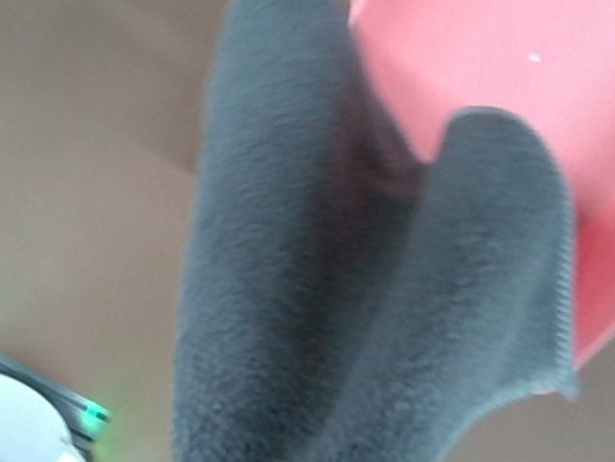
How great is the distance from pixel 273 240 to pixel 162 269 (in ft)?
1.370

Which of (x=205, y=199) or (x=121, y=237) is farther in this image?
(x=121, y=237)

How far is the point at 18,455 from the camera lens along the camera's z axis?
0.580 metres

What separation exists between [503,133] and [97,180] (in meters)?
0.411

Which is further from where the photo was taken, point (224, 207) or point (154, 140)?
point (154, 140)

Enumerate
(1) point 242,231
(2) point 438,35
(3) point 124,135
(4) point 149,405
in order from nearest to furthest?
(1) point 242,231, (2) point 438,35, (3) point 124,135, (4) point 149,405

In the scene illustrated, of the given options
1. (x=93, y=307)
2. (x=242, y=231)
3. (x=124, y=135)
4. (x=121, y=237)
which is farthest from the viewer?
(x=93, y=307)

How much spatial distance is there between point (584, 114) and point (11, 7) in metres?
0.396

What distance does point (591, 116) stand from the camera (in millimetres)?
460

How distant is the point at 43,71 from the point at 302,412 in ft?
1.394

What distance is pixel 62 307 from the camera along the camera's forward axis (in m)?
0.575

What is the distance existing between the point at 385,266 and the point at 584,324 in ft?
1.112

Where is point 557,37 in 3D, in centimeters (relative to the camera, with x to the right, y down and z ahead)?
(15.8, -12.2, 43.9)

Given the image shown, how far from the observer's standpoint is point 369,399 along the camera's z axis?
4.86 inches

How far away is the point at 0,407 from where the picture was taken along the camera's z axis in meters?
0.591

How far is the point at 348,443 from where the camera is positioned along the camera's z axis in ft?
0.388

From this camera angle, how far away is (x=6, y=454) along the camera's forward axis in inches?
22.45

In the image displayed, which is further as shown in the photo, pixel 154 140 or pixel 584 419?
pixel 584 419

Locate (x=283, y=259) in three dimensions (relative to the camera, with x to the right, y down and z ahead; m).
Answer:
(-0.005, 0.006, 0.145)

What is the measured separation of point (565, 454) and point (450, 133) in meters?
0.532

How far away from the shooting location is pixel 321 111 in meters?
0.167

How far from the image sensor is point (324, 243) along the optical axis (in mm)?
151

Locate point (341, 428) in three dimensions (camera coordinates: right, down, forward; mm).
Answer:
(6, 37, 122)
